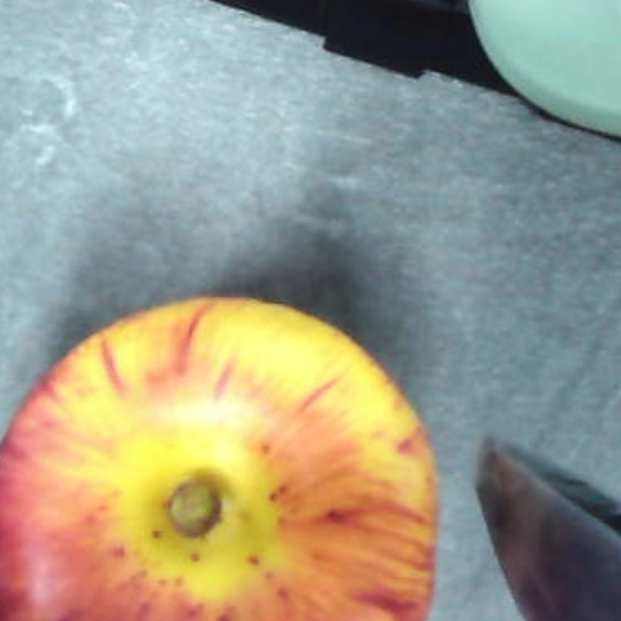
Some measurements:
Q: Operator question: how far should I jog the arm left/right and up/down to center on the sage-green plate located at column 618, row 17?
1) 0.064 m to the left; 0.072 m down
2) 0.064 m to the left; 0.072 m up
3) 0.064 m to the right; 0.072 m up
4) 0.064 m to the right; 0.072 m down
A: 3
